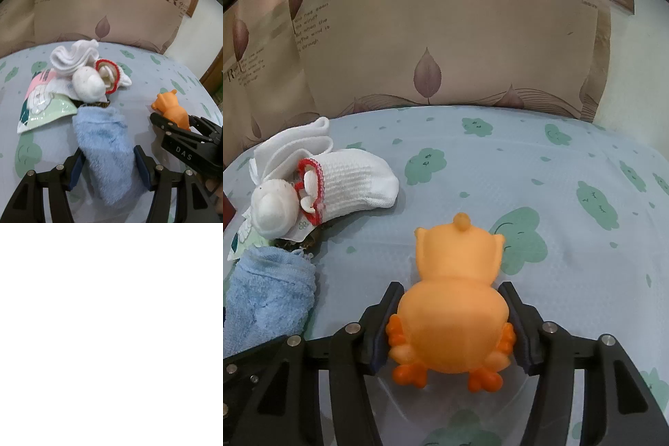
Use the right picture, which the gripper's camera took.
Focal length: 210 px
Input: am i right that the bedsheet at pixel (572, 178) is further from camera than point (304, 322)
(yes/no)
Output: Yes.
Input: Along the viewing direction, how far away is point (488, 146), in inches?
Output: I'd estimate 9.4 in.
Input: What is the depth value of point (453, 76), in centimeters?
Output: 29.3 cm from the camera.
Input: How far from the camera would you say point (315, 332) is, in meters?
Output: I'd say 0.104 m.
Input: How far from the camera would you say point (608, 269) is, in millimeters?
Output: About 122 mm.
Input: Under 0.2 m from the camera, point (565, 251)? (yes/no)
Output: Yes.
